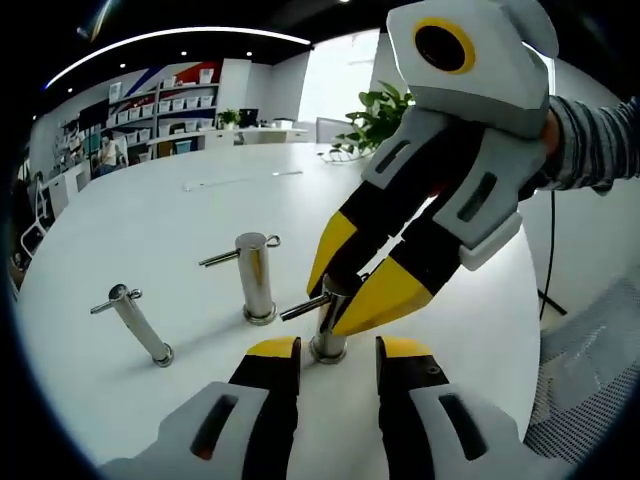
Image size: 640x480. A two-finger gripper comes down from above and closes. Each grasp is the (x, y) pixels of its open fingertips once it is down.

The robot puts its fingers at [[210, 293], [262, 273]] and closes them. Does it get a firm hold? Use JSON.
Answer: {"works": false, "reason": "too_narrow"}

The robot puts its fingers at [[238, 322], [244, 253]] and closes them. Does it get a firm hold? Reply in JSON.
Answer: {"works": true}

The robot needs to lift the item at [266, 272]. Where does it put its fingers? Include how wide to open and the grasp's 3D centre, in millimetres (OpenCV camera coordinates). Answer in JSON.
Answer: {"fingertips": [[176, 308], [292, 261]], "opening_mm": 89, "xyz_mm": [-61, 25, 124]}

